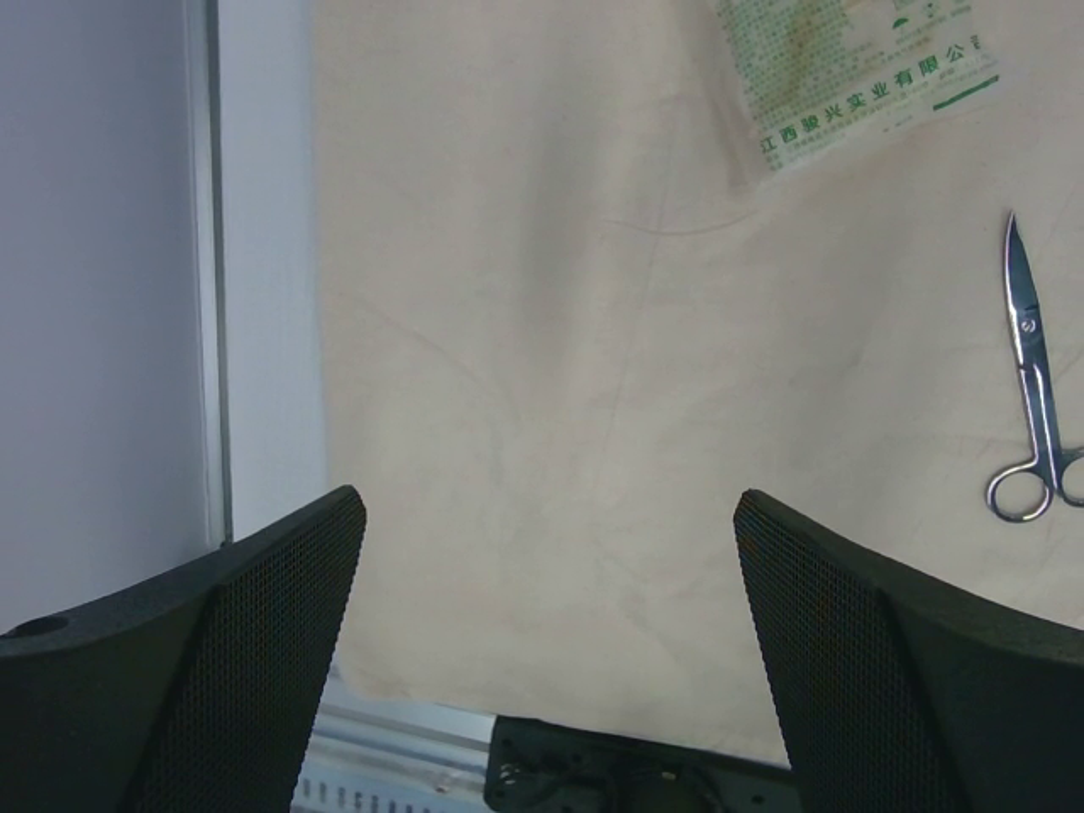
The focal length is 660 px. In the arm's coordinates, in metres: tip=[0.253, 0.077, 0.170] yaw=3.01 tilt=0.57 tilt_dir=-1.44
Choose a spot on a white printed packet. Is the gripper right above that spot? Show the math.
White printed packet: at (834, 71)
Spot straight below the gripper: (609, 352)
Error right in the image ≈ 0.076 m
Error up in the image ≈ 0.107 m
Image right, in the arm's axes = (cos(yaw), sin(yaw)) = (cos(3.01), sin(3.01)) = (-0.991, 0.131)
Image up, in the arm's axes = (-sin(yaw), cos(yaw)) = (-0.131, -0.991)
Move = error right × image right + error up × image up = 0.076 × (-0.991, 0.131) + 0.107 × (-0.131, -0.991) = (-0.089, -0.096) m
New position = tip + move = (0.253, 0.077) + (-0.089, -0.096) = (0.164, -0.019) m
Distance to move = √((-0.089)² + (-0.096)²) = 0.131 m
Lined up (within 0.02 m)? 0.131 ≥ 0.02, so no
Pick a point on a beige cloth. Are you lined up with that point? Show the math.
Beige cloth: at (585, 342)
Spot straight below the gripper: (609, 352)
Error right in the image ≈ -0.011 m
Error up in the image ≈ 0.004 m
Image right, in the arm's axes = (cos(yaw), sin(yaw)) = (cos(3.01), sin(3.01)) = (-0.991, 0.131)
Image up, in the arm's axes = (-sin(yaw), cos(yaw)) = (-0.131, -0.991)
Move = error right × image right + error up × image up = -0.011 × (-0.991, 0.131) + 0.004 × (-0.131, -0.991) = (0.010, -0.005) m
New position = tip + move = (0.253, 0.077) + (0.010, -0.005) = (0.263, 0.072) m
Distance to move = √(0.010² + (-0.005)²) = 0.011 m
Lined up (within 0.02 m)? 0.011 < 0.02, so yes
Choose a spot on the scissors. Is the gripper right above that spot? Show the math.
Scissors: at (1047, 464)
Spot straight below the gripper: (609, 352)
Error right in the image ≈ 0.189 m
Error up in the image ≈ -0.042 m
Image right, in the arm's axes = (cos(yaw), sin(yaw)) = (cos(3.01), sin(3.01)) = (-0.991, 0.131)
Image up, in the arm's axes = (-sin(yaw), cos(yaw)) = (-0.131, -0.991)
Move = error right × image right + error up × image up = 0.189 × (-0.991, 0.131) + (-0.042) × (-0.131, -0.991) = (-0.182, 0.066) m
New position = tip + move = (0.253, 0.077) + (-0.182, 0.066) = (0.071, 0.143) m
Distance to move = √((-0.182)² + 0.066²) = 0.194 m
Lined up (within 0.02 m)? 0.194 ≥ 0.02, so no
